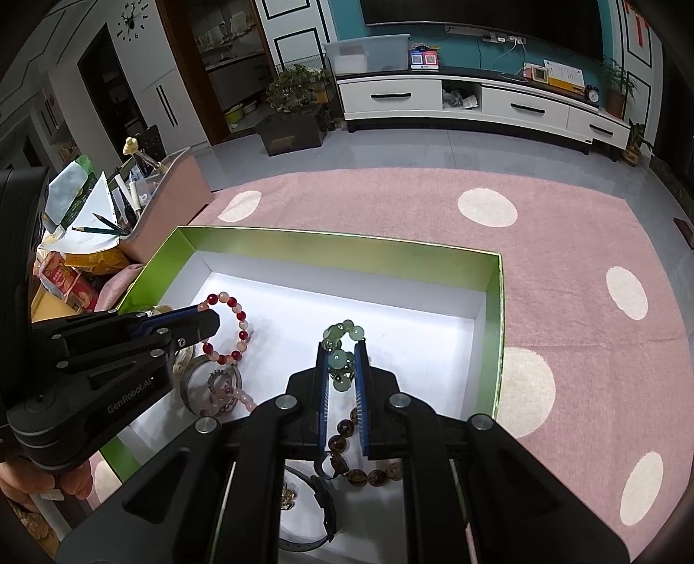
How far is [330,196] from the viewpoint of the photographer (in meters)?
0.321

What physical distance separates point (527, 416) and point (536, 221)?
20.9cm

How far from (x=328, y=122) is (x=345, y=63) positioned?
1.470 ft

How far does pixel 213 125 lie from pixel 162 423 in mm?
2700

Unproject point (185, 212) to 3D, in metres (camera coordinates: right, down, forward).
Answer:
(-0.246, -0.108, 0.356)

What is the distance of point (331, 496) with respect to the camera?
12.5cm

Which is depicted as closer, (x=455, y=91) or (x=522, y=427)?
(x=522, y=427)

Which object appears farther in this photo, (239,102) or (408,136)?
(239,102)

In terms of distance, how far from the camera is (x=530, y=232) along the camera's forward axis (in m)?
0.227

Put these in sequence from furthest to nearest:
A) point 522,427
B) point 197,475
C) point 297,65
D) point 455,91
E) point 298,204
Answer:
point 297,65, point 455,91, point 298,204, point 522,427, point 197,475

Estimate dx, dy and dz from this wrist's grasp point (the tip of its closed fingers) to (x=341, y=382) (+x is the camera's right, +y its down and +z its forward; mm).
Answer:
(-2, 12, -7)

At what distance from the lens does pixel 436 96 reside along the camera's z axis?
3.878ft

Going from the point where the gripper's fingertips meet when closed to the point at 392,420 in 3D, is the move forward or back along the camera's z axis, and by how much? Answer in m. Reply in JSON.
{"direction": "back", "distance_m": 0.055}

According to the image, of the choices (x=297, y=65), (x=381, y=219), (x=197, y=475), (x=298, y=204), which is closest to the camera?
(x=197, y=475)

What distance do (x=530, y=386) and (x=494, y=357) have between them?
0.084 metres

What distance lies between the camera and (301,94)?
142.7cm

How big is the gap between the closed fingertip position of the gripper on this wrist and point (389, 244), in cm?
6.9

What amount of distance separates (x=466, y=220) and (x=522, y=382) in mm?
174

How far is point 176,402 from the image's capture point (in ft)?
0.608

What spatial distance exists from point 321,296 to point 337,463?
13.5 centimetres

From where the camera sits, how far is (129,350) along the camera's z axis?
0.296 feet

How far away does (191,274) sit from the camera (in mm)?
249

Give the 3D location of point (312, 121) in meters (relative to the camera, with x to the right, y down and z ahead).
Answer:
(-0.175, -0.928, 1.340)

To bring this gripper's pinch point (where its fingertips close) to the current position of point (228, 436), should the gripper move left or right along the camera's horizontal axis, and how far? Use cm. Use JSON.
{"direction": "left", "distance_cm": 3.7}

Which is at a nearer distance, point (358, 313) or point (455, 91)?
point (358, 313)

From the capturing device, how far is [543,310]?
175 millimetres

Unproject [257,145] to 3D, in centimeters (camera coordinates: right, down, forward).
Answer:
(-64.5, -101.9, 174.9)
